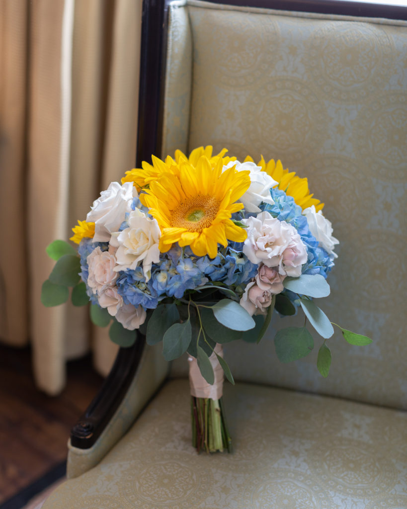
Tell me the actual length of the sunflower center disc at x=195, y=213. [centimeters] Best guess, 5.9 cm.
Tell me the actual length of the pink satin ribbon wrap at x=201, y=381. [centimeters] Best guess, 7.2 cm.
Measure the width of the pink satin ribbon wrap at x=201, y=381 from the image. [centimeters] My estimate is 4.5 cm.
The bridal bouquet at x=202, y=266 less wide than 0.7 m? yes
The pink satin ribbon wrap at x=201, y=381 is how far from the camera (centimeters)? Roughly 86.1 cm from the viewpoint.
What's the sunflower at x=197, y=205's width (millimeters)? Around 124 mm across.
